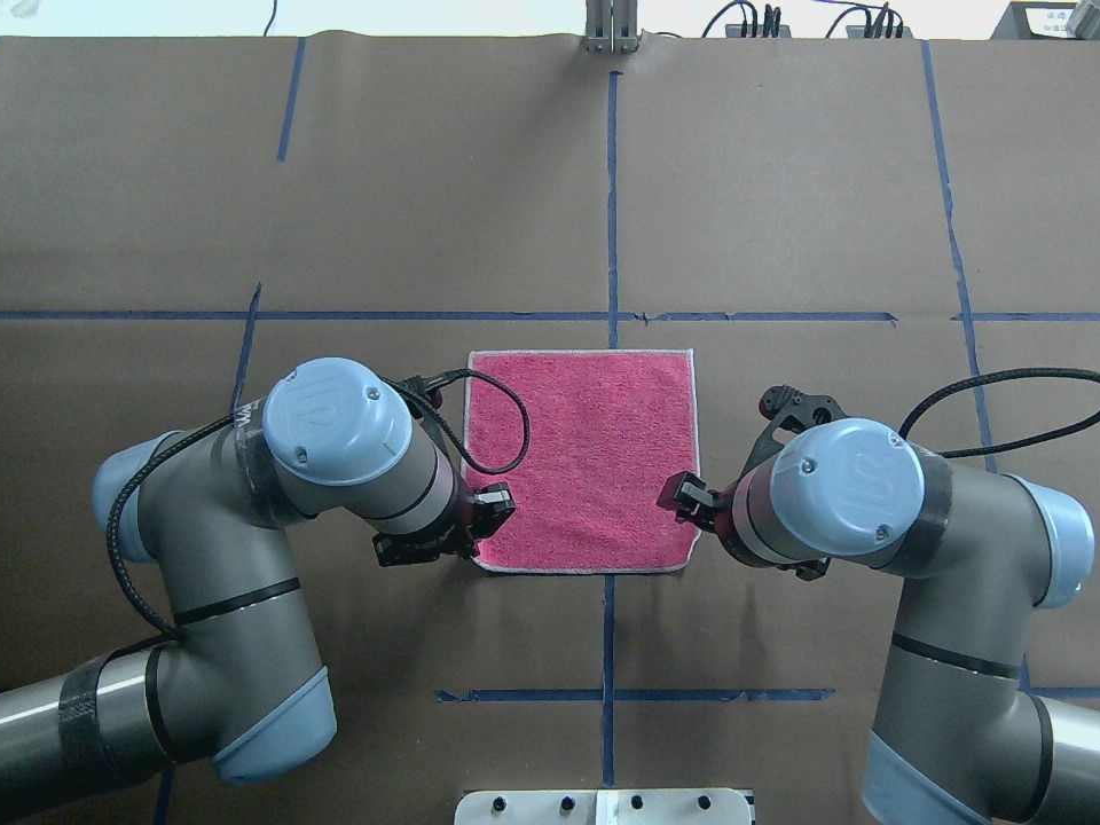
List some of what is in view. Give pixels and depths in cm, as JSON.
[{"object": "aluminium frame post", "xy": [611, 26], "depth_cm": 99.2}]
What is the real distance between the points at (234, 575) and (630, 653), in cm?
39.3
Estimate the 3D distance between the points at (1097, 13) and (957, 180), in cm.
35.5
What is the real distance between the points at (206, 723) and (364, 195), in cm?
64.7
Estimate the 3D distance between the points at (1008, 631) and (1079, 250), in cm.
64.3
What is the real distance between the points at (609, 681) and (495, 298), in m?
0.43
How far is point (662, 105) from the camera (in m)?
1.00
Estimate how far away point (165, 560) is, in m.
0.49
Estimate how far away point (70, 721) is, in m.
0.46
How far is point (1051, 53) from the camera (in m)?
1.03
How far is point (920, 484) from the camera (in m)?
0.45
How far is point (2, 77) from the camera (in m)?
1.01
